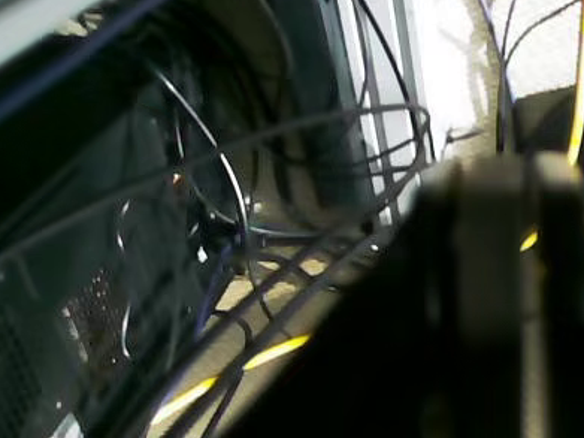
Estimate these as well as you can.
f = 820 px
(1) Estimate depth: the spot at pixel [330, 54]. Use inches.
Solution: The depth is 25.2 inches.
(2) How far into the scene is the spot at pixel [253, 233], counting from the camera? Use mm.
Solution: Looks like 767 millimetres.
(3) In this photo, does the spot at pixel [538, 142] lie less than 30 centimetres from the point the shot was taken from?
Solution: no
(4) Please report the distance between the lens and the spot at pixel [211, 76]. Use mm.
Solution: I'd say 727 millimetres.
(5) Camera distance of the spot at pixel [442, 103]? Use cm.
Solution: Somewhere near 71.7 centimetres.
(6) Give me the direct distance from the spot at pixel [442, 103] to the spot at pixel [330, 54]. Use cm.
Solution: Roughly 12.8 centimetres.
